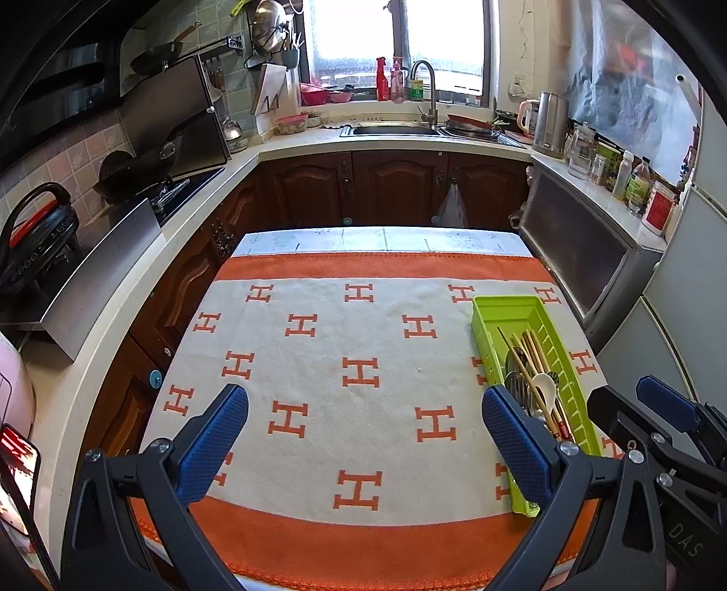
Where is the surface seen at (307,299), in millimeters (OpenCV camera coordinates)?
(-89, -15, 452)

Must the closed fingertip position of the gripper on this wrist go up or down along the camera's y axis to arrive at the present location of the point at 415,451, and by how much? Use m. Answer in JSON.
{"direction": "down", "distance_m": 0.123}

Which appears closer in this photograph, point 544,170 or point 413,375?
point 413,375

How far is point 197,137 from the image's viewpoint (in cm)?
72.2

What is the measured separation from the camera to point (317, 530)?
0.217 m

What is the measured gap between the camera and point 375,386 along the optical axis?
1.115 feet

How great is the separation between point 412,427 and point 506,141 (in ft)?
4.119

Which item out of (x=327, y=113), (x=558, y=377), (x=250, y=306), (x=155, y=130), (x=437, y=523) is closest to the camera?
(x=437, y=523)

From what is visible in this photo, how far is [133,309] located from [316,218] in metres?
0.853

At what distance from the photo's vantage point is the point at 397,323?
409 mm

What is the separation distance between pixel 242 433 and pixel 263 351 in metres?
0.125

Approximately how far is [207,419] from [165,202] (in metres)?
0.806

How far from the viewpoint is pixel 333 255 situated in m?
0.536

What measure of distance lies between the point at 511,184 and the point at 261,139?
1077 mm

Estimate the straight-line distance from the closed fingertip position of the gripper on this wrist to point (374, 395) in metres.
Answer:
0.213

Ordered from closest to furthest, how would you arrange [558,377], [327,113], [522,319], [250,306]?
1. [558,377]
2. [522,319]
3. [250,306]
4. [327,113]

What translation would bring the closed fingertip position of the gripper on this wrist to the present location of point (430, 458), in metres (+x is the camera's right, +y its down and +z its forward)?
(0.075, 0.130, 0.139)

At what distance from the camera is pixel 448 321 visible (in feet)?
1.338

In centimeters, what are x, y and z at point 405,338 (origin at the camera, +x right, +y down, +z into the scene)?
(6.1, 4.2, 38.9)

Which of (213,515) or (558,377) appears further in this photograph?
(558,377)

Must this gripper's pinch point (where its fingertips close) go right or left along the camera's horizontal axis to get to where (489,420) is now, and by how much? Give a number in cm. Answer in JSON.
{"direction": "right", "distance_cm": 5.3}

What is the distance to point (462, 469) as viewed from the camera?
0.841ft

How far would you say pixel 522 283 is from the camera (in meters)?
0.460

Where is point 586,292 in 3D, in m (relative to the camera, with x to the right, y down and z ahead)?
(0.691, -0.050, 0.653)

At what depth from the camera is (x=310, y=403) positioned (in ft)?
1.069

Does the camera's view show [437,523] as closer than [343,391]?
Yes

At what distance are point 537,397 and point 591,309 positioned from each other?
23.24 inches
